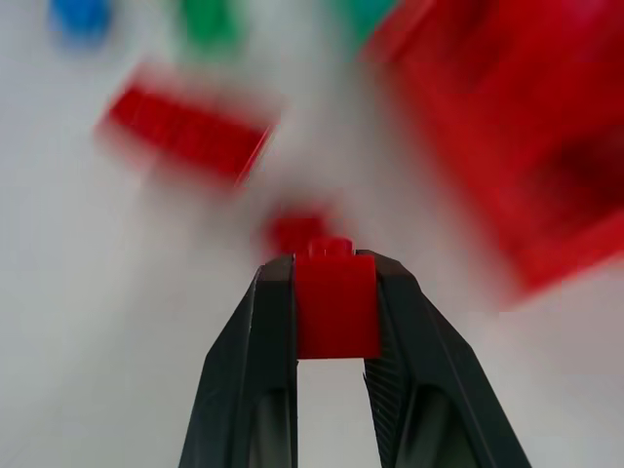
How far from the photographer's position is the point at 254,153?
16.0 centimetres

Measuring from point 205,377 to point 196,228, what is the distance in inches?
4.62

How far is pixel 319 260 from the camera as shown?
0.081 metres

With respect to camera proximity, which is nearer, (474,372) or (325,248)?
(474,372)

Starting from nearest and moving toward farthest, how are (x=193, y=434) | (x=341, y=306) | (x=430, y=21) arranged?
(x=193, y=434), (x=341, y=306), (x=430, y=21)

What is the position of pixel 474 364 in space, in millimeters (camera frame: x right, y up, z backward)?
(28, -22, -64)

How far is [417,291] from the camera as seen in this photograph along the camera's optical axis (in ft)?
0.249

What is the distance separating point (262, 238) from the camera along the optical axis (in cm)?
17.0

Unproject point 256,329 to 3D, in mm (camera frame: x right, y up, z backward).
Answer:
(-9, -17, -67)

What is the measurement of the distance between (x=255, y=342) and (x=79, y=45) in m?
0.209

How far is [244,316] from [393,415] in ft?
0.104

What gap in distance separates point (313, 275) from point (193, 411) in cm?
3.3

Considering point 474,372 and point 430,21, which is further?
point 430,21

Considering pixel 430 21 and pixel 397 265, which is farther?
pixel 430 21

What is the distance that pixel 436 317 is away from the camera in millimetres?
70

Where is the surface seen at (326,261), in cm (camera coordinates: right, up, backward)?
(0.4, -0.6, -8.0)

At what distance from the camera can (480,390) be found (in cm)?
6.0

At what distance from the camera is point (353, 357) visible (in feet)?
0.248

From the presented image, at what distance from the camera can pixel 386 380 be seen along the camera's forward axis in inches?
2.74

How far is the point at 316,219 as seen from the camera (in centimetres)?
17.1

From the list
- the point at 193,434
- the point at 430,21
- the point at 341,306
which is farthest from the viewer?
the point at 430,21

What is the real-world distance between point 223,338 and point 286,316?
12 mm

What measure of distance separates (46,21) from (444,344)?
0.259 meters
